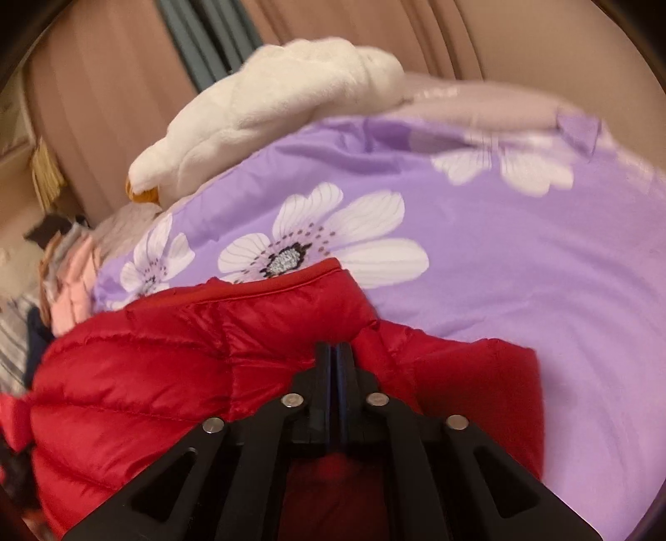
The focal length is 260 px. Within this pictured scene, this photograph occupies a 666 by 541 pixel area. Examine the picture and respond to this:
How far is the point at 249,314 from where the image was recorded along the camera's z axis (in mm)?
136

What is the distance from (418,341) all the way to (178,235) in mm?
374

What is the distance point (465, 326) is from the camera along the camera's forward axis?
4.62 inches

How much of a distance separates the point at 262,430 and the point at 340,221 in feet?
0.688

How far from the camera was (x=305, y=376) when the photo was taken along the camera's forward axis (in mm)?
91

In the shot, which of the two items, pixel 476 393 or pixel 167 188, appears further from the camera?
pixel 167 188

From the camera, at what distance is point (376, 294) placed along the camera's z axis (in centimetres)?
15.8

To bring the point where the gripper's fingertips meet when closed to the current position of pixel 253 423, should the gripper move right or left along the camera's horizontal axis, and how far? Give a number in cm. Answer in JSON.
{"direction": "left", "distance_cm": 2.4}

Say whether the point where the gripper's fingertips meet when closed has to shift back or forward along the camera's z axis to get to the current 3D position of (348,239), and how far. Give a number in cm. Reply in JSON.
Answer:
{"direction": "forward", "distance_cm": 8.6}

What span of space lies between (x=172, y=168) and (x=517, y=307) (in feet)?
1.704

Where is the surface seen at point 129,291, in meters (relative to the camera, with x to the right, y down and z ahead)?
(-0.378, 0.013, 0.364)

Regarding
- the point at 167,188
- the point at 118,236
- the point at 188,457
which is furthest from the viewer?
the point at 118,236

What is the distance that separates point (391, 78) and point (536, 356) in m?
0.411

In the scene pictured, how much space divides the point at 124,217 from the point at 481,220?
1258mm

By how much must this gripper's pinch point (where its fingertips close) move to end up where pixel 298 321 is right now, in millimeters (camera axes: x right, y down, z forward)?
(-19, -17, 0)

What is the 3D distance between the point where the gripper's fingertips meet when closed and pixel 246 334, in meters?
0.050

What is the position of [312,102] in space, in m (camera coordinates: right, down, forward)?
(-0.027, -0.246, 0.280)

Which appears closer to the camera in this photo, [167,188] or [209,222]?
[209,222]

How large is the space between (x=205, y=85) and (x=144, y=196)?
726 millimetres

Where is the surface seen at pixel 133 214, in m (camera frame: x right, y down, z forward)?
(-0.844, -0.296, 0.811)

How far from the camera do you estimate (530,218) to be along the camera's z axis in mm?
149

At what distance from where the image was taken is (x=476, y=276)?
0.450ft

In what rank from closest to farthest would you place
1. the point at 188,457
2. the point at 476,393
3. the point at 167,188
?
the point at 188,457
the point at 476,393
the point at 167,188

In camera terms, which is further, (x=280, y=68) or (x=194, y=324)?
(x=280, y=68)

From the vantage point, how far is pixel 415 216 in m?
0.203

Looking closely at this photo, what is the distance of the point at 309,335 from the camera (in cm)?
12.8

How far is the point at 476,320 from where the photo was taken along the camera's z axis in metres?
0.117
